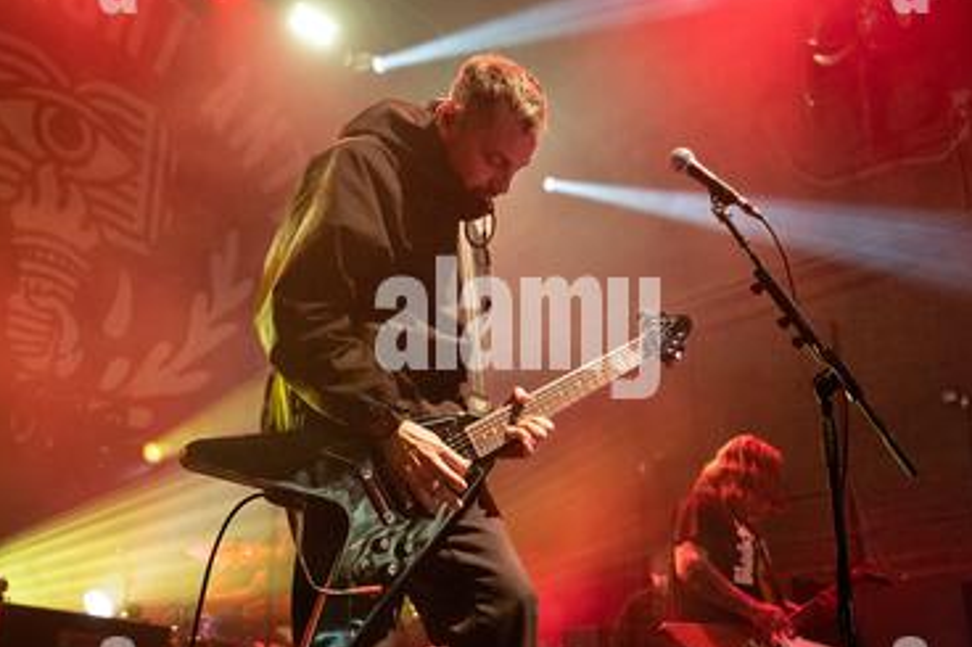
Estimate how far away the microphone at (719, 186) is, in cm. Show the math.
Edge pixels: (675, 148), (757, 218)
Actual size across the line of sight ≈ 35.0 cm
Size in pixels = √((757 - 675)² + (218 - 148)²) = 108 px
Focal length ≈ 960 px
Distance from the camera = focal length × actual size / size in pixels = 960 × 35.0 / 108 = 311.1 cm
